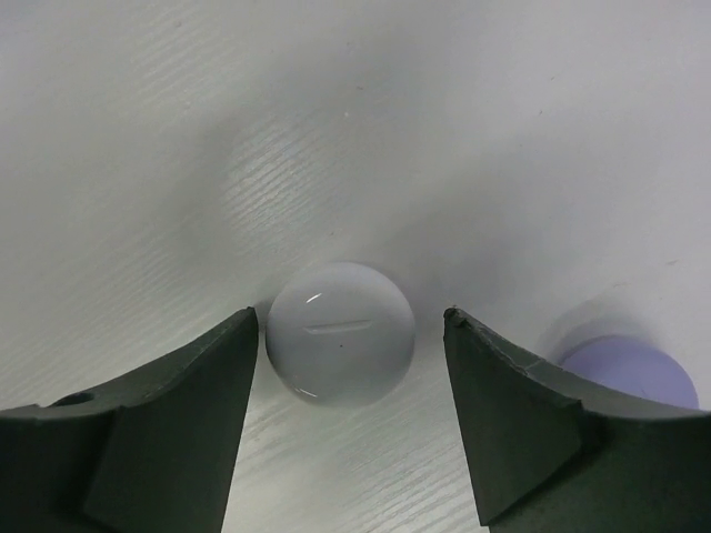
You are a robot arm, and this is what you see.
From the lens, the spot at (253, 62) is about 14.2 cm away.
The spot at (301, 22) has a depth from the camera of 14.1 cm.
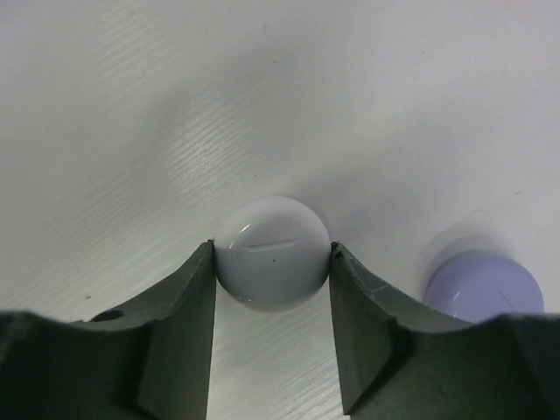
From the lens, the spot at (82, 147) is about 14.4 cm away.
The spot at (556, 178) has a depth from the camera of 15.9 cm.
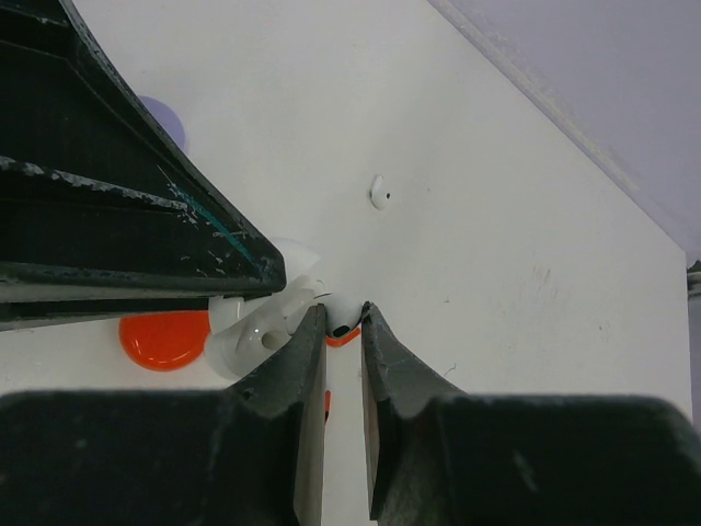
From the lens, the spot at (73, 76) is about 10.3 cm away.
The spot at (422, 345) has a depth from the camera of 34.5 cm.
